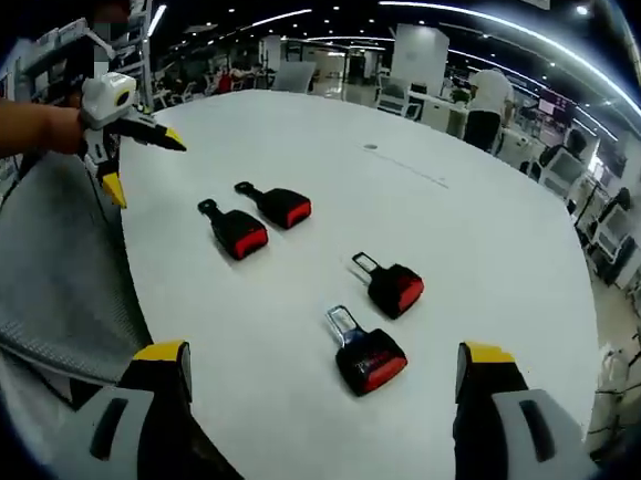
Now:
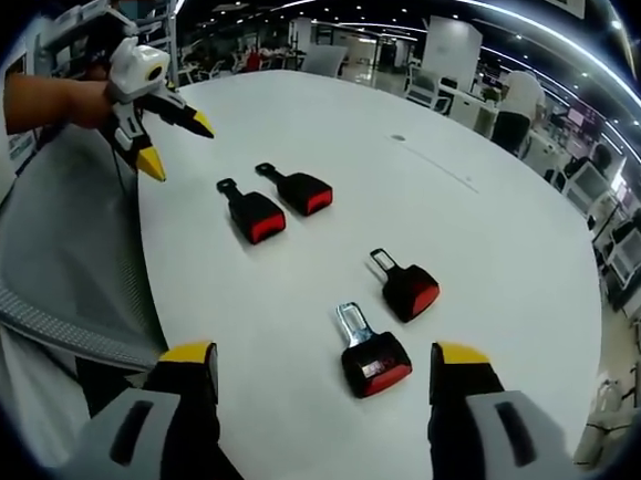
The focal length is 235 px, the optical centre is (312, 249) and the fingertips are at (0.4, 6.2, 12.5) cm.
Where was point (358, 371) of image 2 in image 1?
[355, 370]
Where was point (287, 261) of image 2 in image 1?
[272, 273]
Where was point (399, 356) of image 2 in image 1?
[393, 351]
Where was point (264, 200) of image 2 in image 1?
[245, 217]
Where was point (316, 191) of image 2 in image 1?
[294, 205]
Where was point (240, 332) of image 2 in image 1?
[231, 341]
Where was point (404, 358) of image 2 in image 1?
[398, 352]
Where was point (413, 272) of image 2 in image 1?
[396, 271]
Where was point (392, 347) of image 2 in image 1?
[385, 343]
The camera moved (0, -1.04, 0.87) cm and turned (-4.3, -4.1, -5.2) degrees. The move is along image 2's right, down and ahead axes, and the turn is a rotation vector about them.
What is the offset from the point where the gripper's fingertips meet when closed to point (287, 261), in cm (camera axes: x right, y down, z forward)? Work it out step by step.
Match in image 1: (272, 273)
Lens distortion: too large to triangulate
Depth by eye ≈ 27.3 cm
Right of the camera = (x - centre x) * depth / focal length = (287 - 312) * 27.3 / 235 = -2.9 cm
Down from the camera = (y - centre y) * depth / focal length = (261 - 249) * 27.3 / 235 = 1.4 cm
Offset = (right, down, depth) - fingertips = (-2.9, 1.4, 27.3) - (0.4, 6.2, 12.5) = (-3.3, -4.8, 14.8) cm
Would the fingertips close on that exact spot? no
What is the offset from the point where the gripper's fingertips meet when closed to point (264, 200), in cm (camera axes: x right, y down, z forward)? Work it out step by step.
Match in image 1: (245, 217)
Lens distortion: small
Corrected for the turn = (245, 217) rotated by (4.3, 4.1, 5.2) degrees = (266, 194)
Disparity in y = 194 - 200 = -6 px, too small to triangulate
Depth by eye ≈ 29.6 cm
Right of the camera ≈ -6.3 cm
Down from the camera ≈ -6.3 cm
Offset = (right, down, depth) - fingertips = (-6.3, -6.3, 29.6) - (0.4, 6.2, 12.5) = (-6.7, -12.5, 17.1) cm
Would the fingertips close on that exact spot? no
